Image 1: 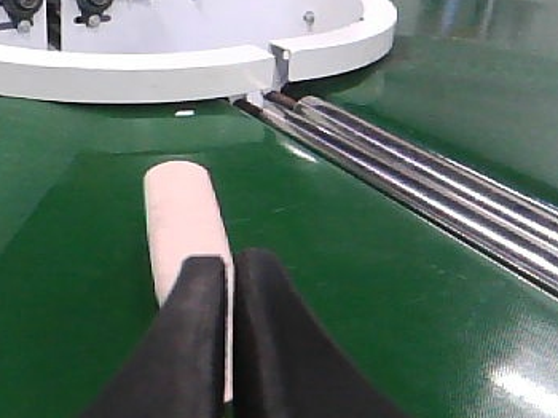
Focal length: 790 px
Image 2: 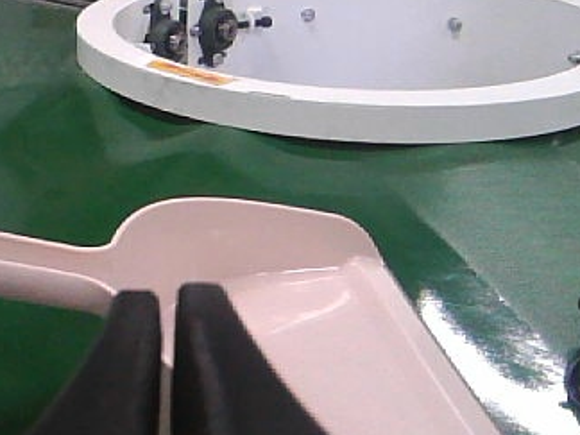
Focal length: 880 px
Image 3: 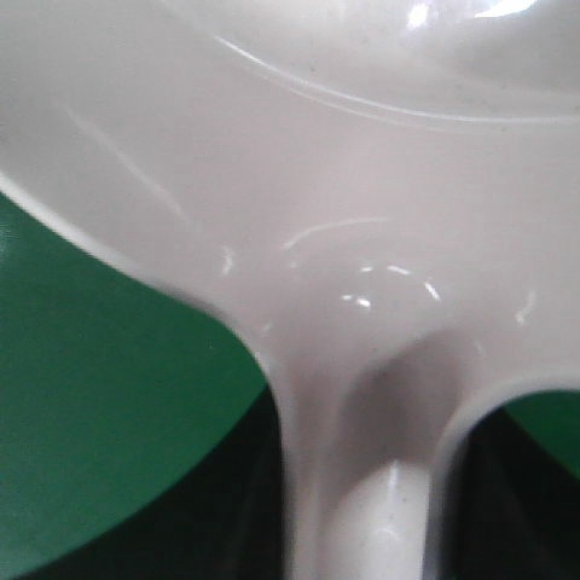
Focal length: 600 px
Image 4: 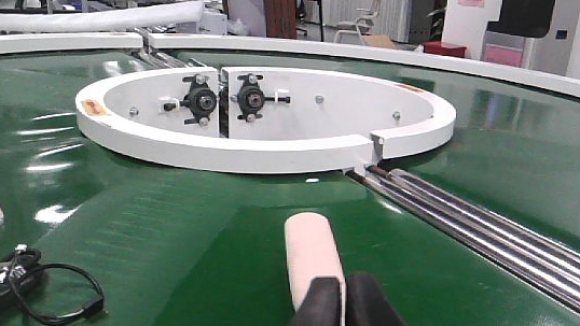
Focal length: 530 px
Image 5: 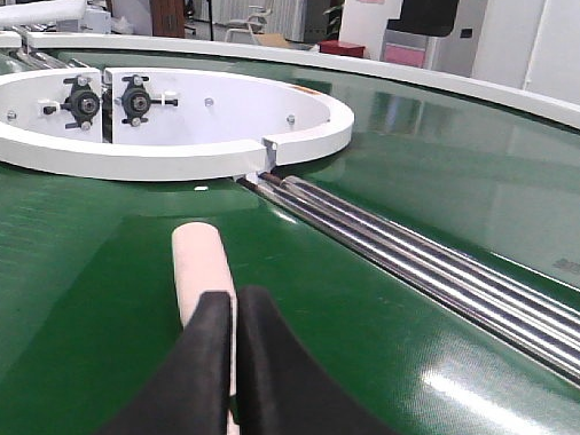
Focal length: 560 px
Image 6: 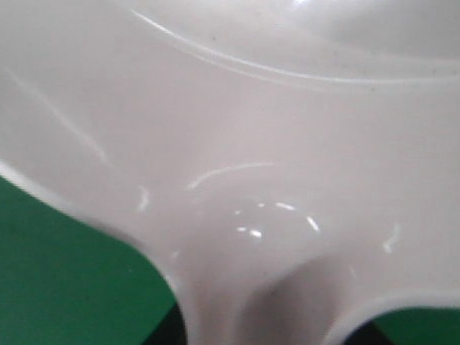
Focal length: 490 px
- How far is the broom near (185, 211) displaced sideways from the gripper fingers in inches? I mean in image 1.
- It's 0.7 inches to the left.
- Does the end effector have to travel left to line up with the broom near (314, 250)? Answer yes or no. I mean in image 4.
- yes
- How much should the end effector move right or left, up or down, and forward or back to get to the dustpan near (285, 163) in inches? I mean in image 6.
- It's 0.2 inches to the right, 1.5 inches up and 0.5 inches forward.
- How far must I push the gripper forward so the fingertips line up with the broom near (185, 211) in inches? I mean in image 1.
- Something like 10.1 inches.
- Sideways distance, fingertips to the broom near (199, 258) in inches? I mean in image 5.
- 0.8 inches to the left, approximately.
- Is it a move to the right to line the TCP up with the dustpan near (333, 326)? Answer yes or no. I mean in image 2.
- yes
